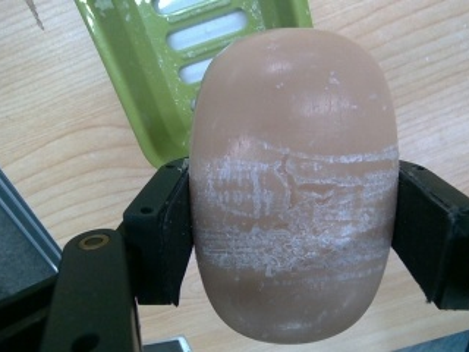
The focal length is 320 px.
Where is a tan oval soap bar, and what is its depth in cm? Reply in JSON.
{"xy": [293, 163], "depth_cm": 6.8}
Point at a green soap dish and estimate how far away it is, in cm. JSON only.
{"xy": [160, 38], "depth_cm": 16.2}
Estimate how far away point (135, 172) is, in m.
0.20
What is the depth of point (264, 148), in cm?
6.8
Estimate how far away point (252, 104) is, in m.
0.07
